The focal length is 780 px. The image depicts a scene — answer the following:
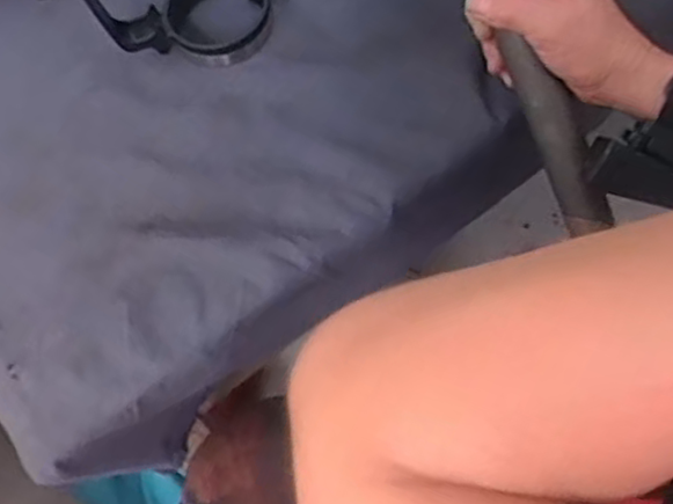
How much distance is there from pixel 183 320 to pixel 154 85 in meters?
0.169

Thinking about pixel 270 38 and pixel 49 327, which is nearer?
pixel 49 327

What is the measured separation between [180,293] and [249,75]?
156 millimetres

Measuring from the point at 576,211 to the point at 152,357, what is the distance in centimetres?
27.0

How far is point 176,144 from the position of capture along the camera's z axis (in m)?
0.497

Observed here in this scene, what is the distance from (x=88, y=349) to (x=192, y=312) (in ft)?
0.207

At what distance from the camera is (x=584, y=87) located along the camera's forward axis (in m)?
0.458

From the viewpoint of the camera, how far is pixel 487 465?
0.199 metres

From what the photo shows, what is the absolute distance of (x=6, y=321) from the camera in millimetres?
461

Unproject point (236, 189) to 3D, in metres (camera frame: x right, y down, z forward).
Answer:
(-0.062, -0.039, 0.479)

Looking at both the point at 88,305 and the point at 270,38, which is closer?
the point at 88,305

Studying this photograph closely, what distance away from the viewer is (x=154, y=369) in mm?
443

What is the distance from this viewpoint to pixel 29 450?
17.30 inches

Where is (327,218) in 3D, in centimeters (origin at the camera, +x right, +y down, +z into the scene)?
(-0.6, -2.0, 46.8)

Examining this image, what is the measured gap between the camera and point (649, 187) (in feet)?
1.482

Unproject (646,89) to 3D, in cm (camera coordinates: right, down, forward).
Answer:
(17.7, -9.3, 44.5)

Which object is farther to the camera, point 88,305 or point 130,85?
point 130,85

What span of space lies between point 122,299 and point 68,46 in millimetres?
199

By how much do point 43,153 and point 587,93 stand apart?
34.5 centimetres

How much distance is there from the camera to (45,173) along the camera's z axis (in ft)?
1.624

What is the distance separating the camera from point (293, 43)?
0.517m
